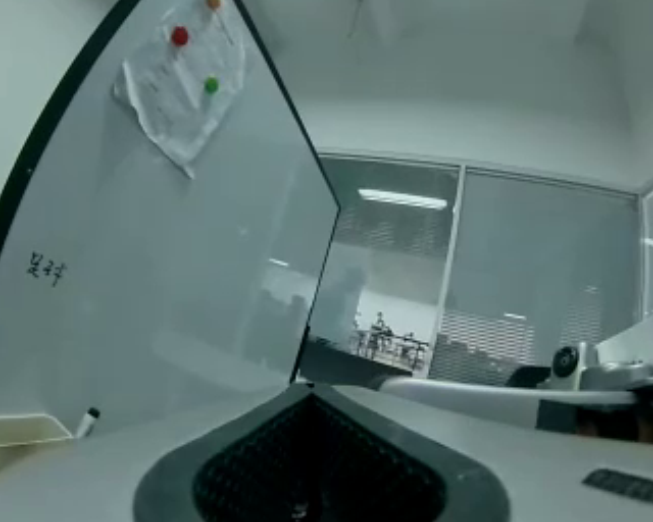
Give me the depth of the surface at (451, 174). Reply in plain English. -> About 197.4cm from the camera.
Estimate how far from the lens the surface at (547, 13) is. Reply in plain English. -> Looks like 165.2cm.
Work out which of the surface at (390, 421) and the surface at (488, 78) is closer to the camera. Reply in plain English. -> The surface at (390, 421) is in front.
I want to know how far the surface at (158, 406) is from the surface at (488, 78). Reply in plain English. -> The distance is about 274.3cm.
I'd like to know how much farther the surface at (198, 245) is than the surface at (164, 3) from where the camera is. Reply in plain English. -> The surface at (198, 245) is farther by 23.1cm.
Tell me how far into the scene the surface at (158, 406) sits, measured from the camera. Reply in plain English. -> Somewhere near 51.2cm.
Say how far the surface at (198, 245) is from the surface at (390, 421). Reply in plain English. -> approx 52.7cm
